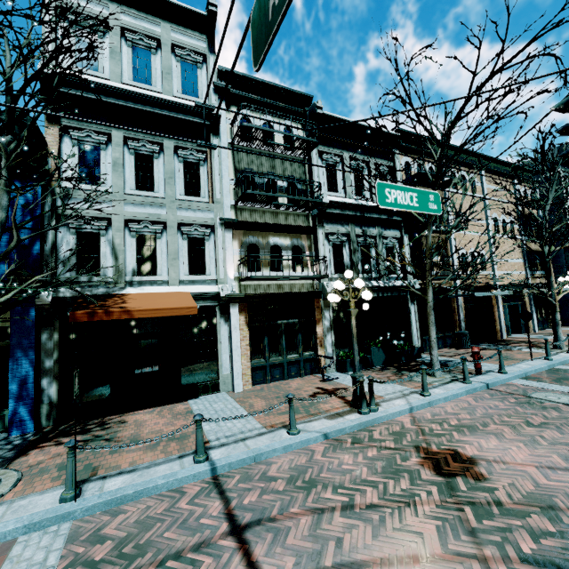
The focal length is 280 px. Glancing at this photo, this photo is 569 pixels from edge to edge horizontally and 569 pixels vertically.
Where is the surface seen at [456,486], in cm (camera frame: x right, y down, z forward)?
(265, 311, 438)

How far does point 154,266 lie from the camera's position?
31.3 feet

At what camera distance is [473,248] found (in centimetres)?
1752

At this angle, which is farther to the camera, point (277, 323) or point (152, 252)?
point (277, 323)

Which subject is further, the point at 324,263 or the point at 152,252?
the point at 324,263

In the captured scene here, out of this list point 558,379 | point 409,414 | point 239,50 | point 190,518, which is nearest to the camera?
point 239,50

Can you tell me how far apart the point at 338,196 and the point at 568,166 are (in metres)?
22.9

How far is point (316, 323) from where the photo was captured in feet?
38.6

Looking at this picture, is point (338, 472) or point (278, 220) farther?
point (278, 220)

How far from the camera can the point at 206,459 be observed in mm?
5348

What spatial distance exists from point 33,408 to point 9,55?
26.9ft

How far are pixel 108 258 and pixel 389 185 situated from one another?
8436 mm

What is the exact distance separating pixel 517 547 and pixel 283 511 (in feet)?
9.29

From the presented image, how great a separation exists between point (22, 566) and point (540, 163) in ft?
68.0

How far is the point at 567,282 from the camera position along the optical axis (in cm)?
1290

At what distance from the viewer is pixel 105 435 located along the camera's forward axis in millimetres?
6926

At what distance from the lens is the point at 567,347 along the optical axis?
13734mm

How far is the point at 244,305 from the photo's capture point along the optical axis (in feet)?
34.3

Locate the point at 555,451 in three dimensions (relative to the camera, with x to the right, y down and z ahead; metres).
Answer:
(4.92, 3.03, 5.17)

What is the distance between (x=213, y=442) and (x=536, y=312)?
24297 millimetres

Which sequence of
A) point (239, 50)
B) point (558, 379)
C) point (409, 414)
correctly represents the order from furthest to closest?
point (558, 379), point (409, 414), point (239, 50)

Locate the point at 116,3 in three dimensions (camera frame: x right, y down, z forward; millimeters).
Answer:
(-5720, -9605, 9711)

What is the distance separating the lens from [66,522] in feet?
13.6
